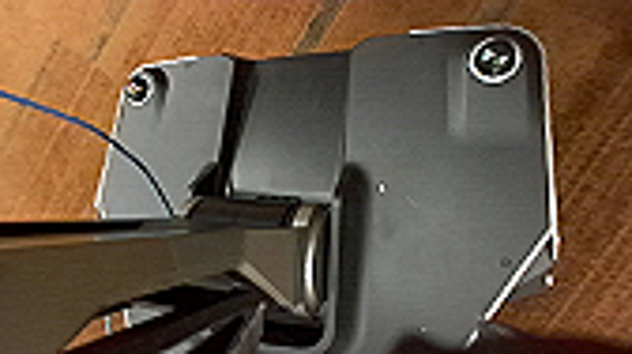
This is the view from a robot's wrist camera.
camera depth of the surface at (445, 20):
685 millimetres
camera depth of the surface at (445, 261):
379 millimetres
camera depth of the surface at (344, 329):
381 millimetres
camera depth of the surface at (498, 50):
399 millimetres
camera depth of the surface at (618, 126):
567 millimetres
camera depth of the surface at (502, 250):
367 millimetres
